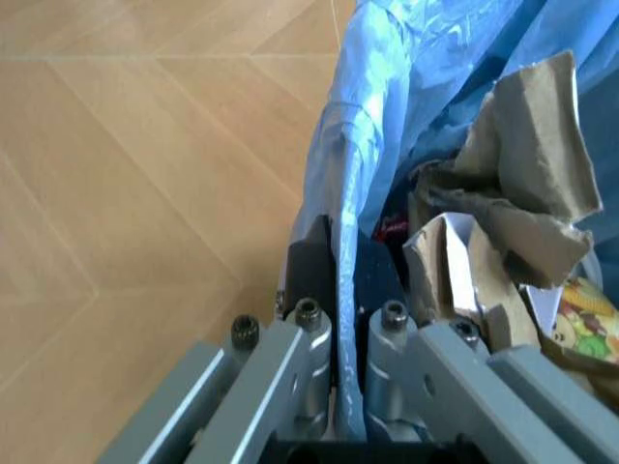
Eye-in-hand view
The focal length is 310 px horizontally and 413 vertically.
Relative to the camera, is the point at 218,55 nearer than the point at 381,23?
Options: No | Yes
No
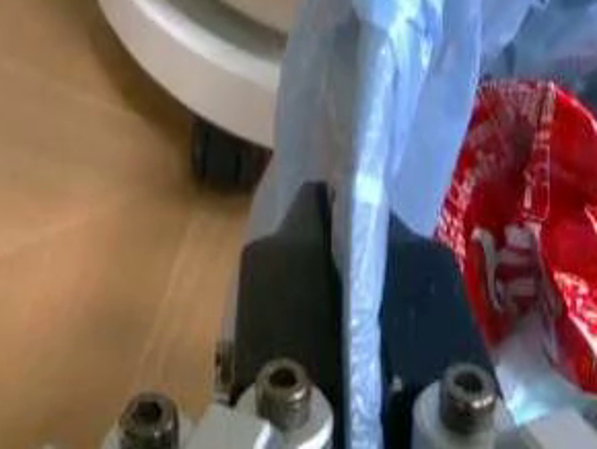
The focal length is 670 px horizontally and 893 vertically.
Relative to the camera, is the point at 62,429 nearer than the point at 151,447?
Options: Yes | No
No
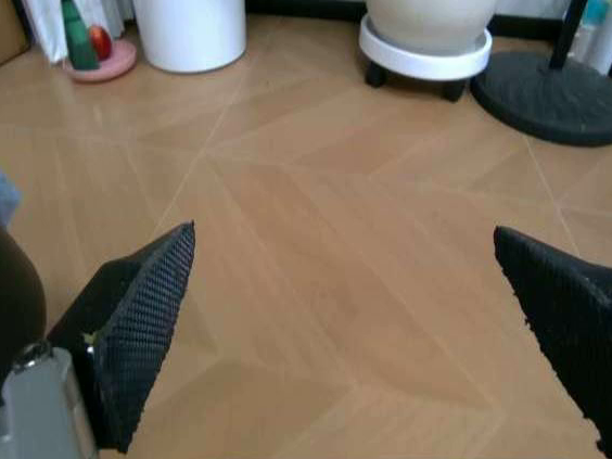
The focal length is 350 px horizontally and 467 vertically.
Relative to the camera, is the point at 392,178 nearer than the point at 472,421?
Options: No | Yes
No
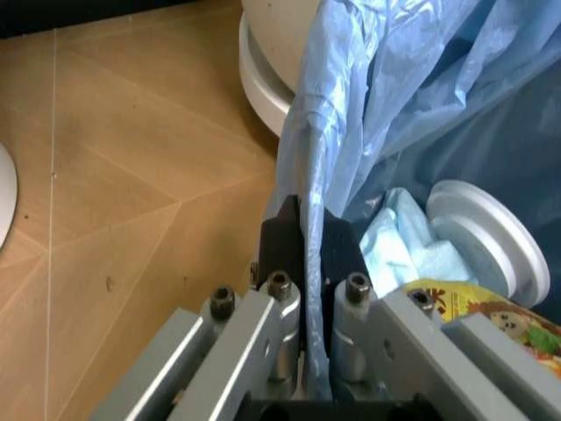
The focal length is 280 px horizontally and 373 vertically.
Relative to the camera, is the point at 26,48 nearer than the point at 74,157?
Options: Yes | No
No
